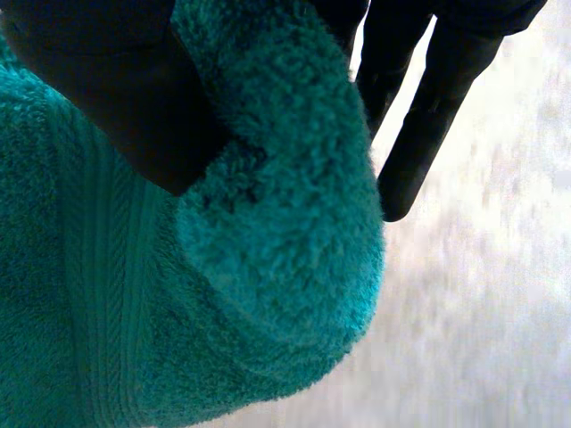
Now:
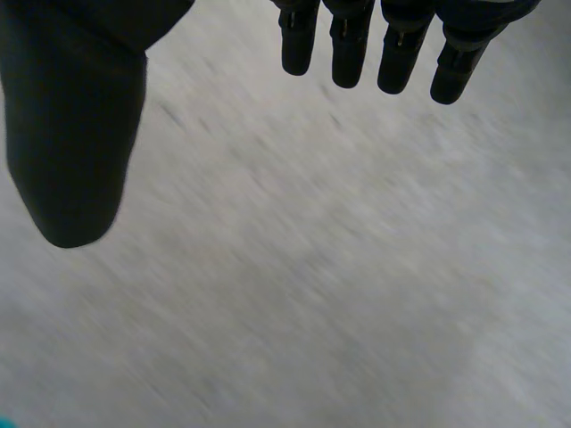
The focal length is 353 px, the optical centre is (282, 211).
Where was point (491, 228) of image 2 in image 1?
out of view
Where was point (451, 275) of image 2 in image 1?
out of view
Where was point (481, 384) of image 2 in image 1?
out of view
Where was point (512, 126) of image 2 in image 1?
out of view
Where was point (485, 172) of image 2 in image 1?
out of view
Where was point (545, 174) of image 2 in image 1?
out of view
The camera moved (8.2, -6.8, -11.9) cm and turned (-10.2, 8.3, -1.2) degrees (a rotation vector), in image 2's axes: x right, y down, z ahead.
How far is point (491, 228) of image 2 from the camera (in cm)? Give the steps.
Same point in image 1: out of view, so can't triangulate
Depth: about 85.3 cm
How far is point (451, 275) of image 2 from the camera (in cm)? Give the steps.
Same point in image 1: out of view, so can't triangulate
Depth: about 80.3 cm
